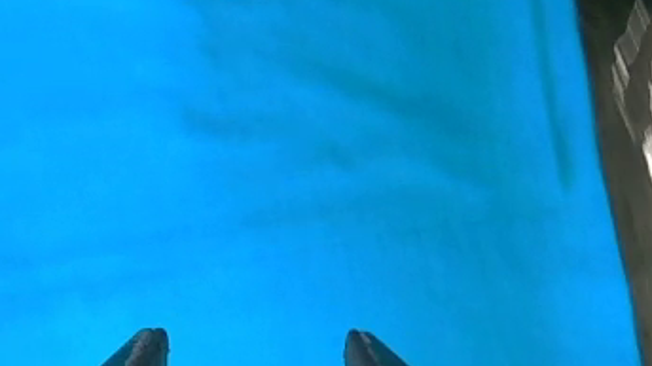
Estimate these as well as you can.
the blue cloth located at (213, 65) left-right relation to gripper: Left
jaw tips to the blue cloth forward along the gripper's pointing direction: 14 cm
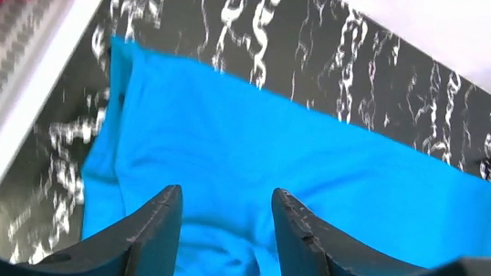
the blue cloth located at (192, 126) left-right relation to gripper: Left
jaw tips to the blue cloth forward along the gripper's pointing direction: 18 cm
